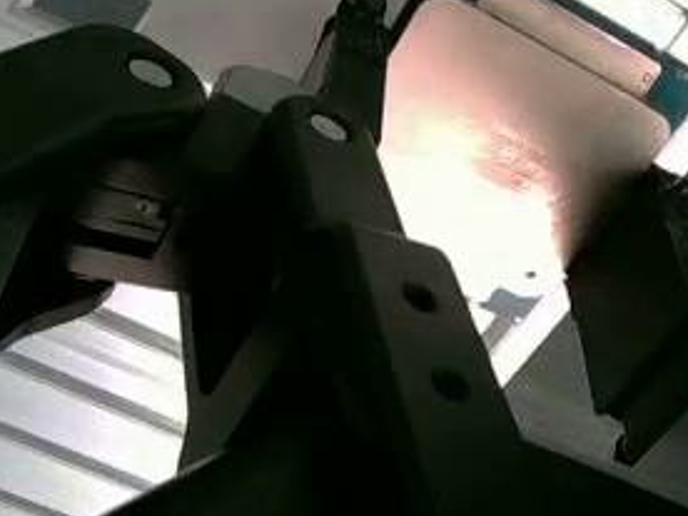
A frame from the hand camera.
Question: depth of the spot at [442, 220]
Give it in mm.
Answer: Approximately 150 mm

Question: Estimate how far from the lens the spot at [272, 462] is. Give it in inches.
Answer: Approximately 3.0 in

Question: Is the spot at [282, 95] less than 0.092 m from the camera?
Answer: Nope

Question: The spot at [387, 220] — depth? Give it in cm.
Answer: Approximately 9.8 cm

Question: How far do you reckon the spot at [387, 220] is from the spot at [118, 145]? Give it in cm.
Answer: Approximately 2.8 cm

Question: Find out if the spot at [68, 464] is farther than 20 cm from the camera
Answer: Yep

